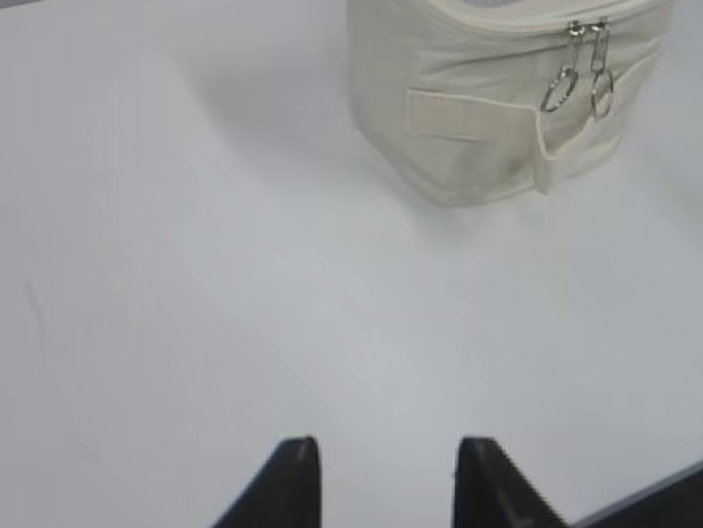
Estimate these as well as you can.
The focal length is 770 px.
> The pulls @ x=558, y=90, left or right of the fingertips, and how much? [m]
Maybe 0.105m to the right.
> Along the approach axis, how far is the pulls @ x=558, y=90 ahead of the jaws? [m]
Around 0.363m forward.
